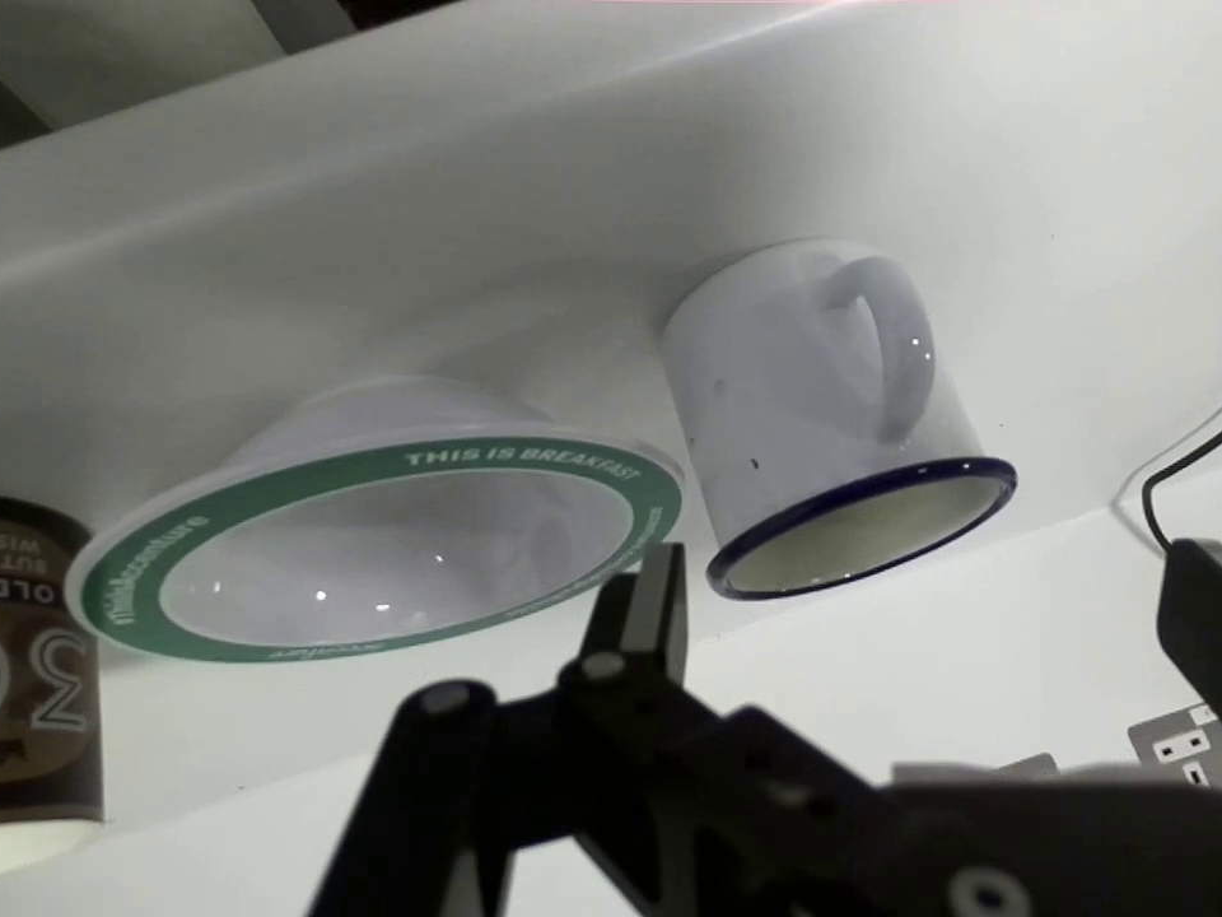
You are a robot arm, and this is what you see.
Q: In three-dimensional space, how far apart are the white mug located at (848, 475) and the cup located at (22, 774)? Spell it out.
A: twenty-two centimetres
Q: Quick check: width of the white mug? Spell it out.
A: seven centimetres
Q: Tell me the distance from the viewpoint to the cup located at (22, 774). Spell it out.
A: twenty-two centimetres
